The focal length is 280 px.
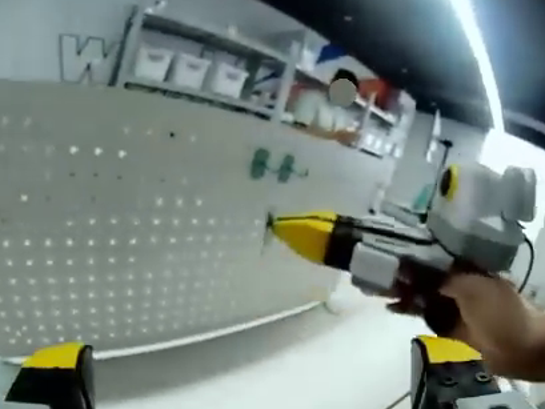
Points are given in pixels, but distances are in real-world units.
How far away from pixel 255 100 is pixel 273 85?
13.97 inches

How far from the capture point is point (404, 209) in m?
2.13

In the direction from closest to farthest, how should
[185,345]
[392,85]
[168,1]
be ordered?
[185,345]
[168,1]
[392,85]

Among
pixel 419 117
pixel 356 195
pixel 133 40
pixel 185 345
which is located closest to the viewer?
pixel 185 345

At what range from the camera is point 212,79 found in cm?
213.0

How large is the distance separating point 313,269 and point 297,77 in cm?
274.7

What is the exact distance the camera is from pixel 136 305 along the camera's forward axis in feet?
1.10

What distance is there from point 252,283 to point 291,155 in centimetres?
22.3

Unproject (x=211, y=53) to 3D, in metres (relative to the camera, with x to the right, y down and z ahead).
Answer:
(-0.598, -1.549, 2.566)

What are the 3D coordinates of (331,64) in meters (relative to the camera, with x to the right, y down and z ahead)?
(0.833, -1.914, 3.506)

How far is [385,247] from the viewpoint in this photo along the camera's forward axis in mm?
169

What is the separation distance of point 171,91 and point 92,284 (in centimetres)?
218.9

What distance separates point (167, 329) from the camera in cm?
38.8

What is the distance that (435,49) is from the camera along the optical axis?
2.82 m

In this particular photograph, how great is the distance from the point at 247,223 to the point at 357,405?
365 millimetres

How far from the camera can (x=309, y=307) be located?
0.64m

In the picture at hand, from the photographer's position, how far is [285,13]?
2910 millimetres

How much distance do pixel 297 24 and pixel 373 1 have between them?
1.06 m

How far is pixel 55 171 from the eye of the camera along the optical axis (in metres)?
0.21

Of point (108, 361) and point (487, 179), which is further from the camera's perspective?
point (108, 361)

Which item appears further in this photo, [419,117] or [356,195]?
[419,117]

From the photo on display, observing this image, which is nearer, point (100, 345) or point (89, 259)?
point (89, 259)

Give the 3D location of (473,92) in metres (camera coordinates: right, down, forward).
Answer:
(3.242, -1.781, 3.415)
